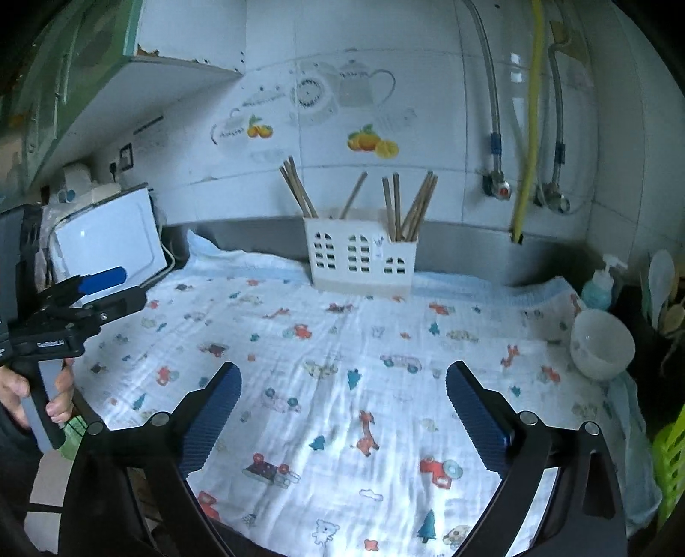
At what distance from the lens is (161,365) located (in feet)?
1.083

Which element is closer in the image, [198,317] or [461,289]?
[198,317]

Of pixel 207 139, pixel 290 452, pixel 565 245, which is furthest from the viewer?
pixel 207 139

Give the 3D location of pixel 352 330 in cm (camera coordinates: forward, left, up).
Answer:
(39.5, -1.6, -5.8)

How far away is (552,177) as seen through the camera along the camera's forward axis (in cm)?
35.1

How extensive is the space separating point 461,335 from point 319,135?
17.63 inches

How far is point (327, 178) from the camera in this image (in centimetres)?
50.3

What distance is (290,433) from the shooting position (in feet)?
0.819

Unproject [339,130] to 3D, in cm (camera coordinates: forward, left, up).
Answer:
(44.6, 0.3, 31.2)

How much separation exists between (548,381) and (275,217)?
60.2 cm

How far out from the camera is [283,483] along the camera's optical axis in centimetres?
19.7

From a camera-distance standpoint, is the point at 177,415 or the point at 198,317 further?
the point at 198,317

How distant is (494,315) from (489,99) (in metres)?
0.405

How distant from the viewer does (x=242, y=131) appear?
481 mm

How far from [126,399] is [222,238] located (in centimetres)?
45.9

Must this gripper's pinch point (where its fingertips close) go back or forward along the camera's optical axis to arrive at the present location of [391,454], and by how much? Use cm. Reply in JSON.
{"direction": "forward", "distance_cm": 9.3}

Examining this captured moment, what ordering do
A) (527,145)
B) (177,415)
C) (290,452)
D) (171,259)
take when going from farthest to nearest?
(171,259) → (527,145) → (290,452) → (177,415)

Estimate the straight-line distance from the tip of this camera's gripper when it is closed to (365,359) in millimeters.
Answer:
221

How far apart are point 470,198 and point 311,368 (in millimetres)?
424

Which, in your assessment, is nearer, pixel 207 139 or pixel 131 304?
pixel 131 304

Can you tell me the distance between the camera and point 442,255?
0.499m

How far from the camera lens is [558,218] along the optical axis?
1.313 ft

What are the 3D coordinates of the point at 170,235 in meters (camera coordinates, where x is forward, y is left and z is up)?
(0.663, 0.514, 0.168)

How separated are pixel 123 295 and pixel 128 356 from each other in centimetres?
31.2

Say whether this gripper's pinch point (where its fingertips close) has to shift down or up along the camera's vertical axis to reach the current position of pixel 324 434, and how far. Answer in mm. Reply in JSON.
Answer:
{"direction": "down", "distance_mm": 114}

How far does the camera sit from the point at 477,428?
7.5 centimetres

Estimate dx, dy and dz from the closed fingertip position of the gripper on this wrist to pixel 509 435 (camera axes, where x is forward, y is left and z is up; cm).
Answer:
(-7.2, -4.8, -0.6)
